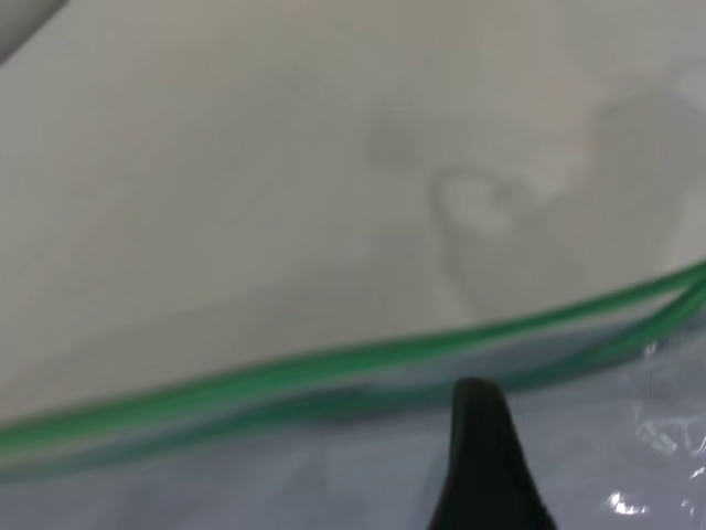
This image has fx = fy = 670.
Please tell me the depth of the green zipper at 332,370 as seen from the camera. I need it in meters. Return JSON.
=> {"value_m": 0.310}
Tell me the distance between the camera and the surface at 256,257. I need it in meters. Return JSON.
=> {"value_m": 0.319}
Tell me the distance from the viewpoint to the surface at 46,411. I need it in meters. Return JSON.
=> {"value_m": 0.287}
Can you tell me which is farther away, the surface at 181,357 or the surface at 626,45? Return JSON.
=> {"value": "surface at 626,45"}
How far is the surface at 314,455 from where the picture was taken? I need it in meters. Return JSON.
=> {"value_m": 0.297}
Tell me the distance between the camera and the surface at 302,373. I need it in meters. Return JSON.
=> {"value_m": 0.309}
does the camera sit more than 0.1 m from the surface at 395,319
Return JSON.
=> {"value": true}
